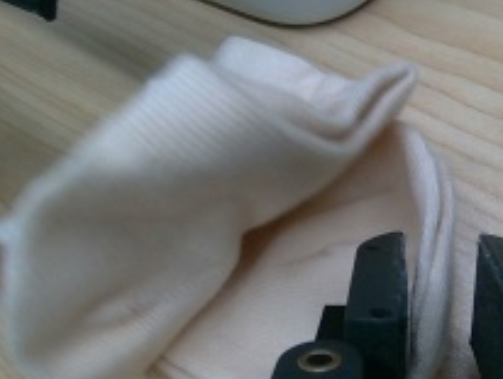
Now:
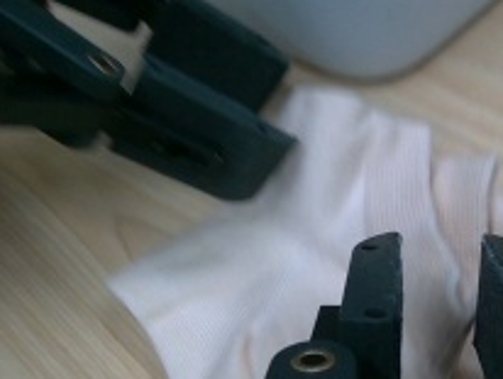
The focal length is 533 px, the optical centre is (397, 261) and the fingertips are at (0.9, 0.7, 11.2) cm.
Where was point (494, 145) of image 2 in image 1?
[445, 79]
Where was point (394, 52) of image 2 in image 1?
out of view
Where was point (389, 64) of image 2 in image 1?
[332, 9]
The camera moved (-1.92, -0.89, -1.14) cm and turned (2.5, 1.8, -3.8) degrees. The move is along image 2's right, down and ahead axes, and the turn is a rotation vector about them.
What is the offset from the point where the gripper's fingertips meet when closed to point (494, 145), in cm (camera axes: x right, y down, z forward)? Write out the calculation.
Same point in image 1: (445, 79)
Lens distortion: small
With the camera's turn undone = (445, 79) rotated by (-2.5, -1.8, 3.8) degrees = (439, 108)
Parallax in x = 439 - 494 = -55 px
Pixels from centre = 439 - 397 = 42 px
Depth = (focal length × move right - pixels from centre × move ahead) / parallax = (533 × (-1.92) - 42 × (-1.14)) / (-55) = (-1023.36 - (-47.88)) / (-55) = -975.48 / (-55) = 17.7 cm
Right of the camera = (x - centre x) × depth / focal length = (494 - 397) × 17.7 / 533 = 3.2 cm
Down from the camera = (y - centre y) × depth / focal length = (145 - 261) × 17.7 / 533 = -3.9 cm
Offset = (right, down, depth) - fingertips = (3.2, -3.9, 17.7) - (0.9, 0.7, 11.2) = (2.3, -4.6, 6.5) cm
Would closing now pinch that exact spot? no
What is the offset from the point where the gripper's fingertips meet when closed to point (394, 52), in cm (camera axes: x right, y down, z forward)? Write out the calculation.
Same point in image 1: out of view, so can't triangulate
Estimated depth ≈ 18.5 cm
Right of the camera = (x - centre x) × depth / focal length = (394 - 397) × 18.5 / 533 = -0.1 cm
Down from the camera = (y - centre y) × depth / focal length = (52 - 261) × 18.5 / 533 = -7.3 cm
Offset = (right, down, depth) - fingertips = (-0.1, -7.3, 18.5) - (0.9, 0.7, 11.2) = (-1.0, -8.0, 7.3) cm
Would closing now pinch that exact spot? no
